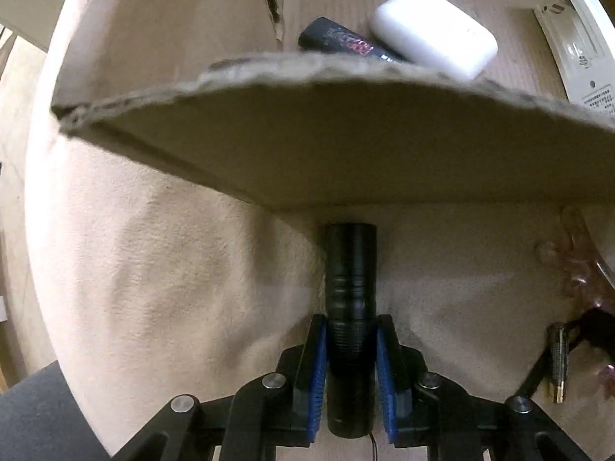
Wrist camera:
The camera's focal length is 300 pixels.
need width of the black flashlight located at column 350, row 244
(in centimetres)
1.8cm
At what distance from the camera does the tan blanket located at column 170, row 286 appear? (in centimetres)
11.2cm
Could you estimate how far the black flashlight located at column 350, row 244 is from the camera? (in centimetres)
10.6cm
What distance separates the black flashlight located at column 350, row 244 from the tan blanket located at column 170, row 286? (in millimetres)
79mm
